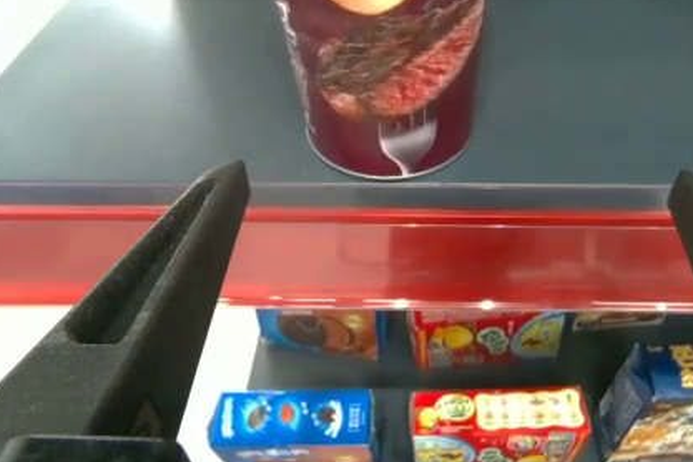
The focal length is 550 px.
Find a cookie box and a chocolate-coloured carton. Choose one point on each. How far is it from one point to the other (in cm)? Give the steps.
Cookie box: pixel (479, 427), depth ≈ 40.5 cm
Chocolate-coloured carton: pixel (285, 432), depth ≈ 40.2 cm
Gap across the image ≈ 14.5 cm
Depth gap = 40.5 − 40.2 = 0.3 cm
Total distance = √(gap across the image² + depth gap²) = √(14.5² + 0.3²) = 14.5 cm
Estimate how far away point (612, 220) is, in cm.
16.9
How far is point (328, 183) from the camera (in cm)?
17.4
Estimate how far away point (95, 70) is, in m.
0.22
